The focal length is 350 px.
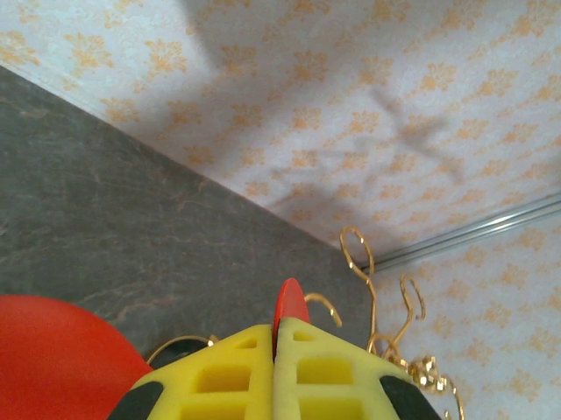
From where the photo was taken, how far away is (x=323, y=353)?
7.2 cm

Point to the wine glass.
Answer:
(53,349)

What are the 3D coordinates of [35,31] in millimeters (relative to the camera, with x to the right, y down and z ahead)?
(-291, -217, 413)

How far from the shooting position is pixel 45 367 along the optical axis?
11.9 centimetres

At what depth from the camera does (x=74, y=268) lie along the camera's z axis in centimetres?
41.3

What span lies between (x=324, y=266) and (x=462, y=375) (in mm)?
391

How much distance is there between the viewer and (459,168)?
0.671 metres

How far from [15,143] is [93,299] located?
21.4 centimetres

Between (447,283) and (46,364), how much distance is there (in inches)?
36.14

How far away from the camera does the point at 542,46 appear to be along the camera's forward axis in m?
0.458

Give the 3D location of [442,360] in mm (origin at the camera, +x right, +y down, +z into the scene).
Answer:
(393, 356, 810)

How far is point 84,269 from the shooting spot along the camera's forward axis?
1.381ft

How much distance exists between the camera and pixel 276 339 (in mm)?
79

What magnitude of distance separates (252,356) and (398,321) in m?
0.946

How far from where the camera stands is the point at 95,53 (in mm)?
440

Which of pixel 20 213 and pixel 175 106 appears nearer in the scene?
pixel 20 213

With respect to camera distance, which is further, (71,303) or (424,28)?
(424,28)

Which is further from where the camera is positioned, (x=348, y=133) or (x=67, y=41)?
(x=348, y=133)
